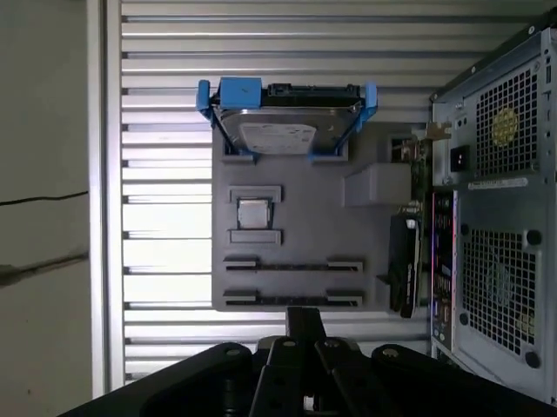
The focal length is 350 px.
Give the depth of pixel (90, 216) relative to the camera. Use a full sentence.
In this image, the depth of pixel (90, 216) is roughly 0.375 m.
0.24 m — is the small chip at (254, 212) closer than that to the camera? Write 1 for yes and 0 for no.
0
